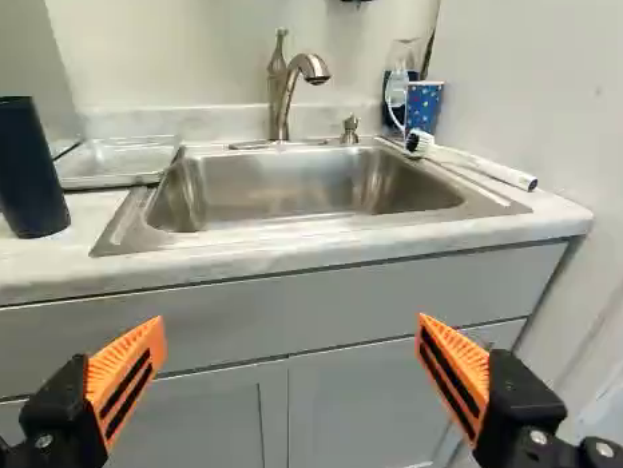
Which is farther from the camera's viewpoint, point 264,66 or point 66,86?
point 264,66

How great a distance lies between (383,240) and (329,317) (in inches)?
5.56

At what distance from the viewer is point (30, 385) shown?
39.8 centimetres

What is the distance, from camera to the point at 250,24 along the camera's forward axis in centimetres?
80.8

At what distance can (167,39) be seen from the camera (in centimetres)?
77.2

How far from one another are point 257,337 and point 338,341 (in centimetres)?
13.4

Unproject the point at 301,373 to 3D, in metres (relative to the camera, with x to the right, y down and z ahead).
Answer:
(-0.018, 0.235, 0.521)

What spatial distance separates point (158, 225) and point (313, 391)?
390 millimetres

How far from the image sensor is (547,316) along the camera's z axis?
599 mm

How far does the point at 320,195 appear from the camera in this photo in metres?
0.875

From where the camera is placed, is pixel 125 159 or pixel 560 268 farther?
pixel 125 159

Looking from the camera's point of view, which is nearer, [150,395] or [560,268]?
[150,395]

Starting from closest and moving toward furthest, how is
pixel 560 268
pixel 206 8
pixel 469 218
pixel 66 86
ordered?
pixel 469 218 → pixel 560 268 → pixel 66 86 → pixel 206 8

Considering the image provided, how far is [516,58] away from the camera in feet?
2.113

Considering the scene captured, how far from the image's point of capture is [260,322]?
1.465ft

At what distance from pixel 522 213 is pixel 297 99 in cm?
64.5

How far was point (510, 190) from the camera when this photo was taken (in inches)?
23.09

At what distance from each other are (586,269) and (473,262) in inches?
7.68

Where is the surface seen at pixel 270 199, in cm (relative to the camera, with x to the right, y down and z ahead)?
(-11.0, -8.8, 84.7)

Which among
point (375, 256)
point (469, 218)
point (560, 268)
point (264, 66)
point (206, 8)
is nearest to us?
point (375, 256)

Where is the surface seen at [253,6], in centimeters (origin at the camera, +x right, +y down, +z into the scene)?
(-14.3, -55.0, 79.3)

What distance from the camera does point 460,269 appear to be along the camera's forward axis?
0.499 meters

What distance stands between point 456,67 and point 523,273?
21.20 inches
